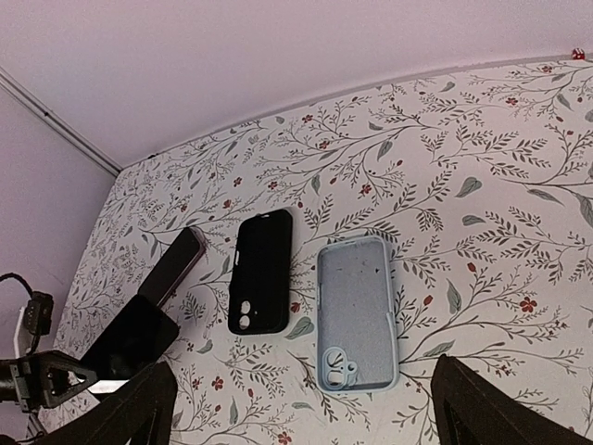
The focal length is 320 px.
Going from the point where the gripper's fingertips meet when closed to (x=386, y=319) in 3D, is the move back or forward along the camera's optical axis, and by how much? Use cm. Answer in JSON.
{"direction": "forward", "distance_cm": 17.7}

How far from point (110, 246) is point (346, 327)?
1.827ft

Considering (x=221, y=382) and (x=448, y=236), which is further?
(x=221, y=382)

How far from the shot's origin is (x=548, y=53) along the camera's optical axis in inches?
12.22

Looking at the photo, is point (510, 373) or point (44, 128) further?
point (44, 128)

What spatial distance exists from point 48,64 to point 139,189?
0.379m

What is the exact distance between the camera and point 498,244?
0.823 feet

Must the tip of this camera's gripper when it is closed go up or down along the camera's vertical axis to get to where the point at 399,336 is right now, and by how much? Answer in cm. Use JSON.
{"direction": "down", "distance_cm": 5.0}

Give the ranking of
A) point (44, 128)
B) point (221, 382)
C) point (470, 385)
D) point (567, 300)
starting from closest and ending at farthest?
point (470, 385), point (567, 300), point (221, 382), point (44, 128)

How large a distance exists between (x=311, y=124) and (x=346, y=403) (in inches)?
14.81

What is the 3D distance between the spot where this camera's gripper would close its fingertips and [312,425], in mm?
209

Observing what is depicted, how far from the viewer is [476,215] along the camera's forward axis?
0.275 m

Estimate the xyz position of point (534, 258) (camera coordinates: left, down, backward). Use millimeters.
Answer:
(-211, 34, -227)

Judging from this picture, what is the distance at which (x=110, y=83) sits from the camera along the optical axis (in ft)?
1.776

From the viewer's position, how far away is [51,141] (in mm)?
657

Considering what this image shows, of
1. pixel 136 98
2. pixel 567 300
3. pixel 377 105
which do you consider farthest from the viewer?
pixel 136 98

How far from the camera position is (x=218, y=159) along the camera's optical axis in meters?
0.541

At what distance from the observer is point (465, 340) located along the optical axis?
0.745ft

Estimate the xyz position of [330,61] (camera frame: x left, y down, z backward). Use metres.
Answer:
(-0.050, -0.245, -0.445)

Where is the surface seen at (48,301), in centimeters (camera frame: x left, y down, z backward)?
(32.2, 10.5, -31.0)

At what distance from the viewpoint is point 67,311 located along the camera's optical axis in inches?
23.28

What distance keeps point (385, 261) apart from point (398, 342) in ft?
0.261

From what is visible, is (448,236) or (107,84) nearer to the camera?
(448,236)

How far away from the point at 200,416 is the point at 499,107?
1.685 feet

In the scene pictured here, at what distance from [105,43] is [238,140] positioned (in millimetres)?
331

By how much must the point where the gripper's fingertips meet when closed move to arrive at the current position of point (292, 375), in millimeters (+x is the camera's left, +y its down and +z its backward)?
(7, 100, -193)

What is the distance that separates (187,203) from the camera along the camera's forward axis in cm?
52.1
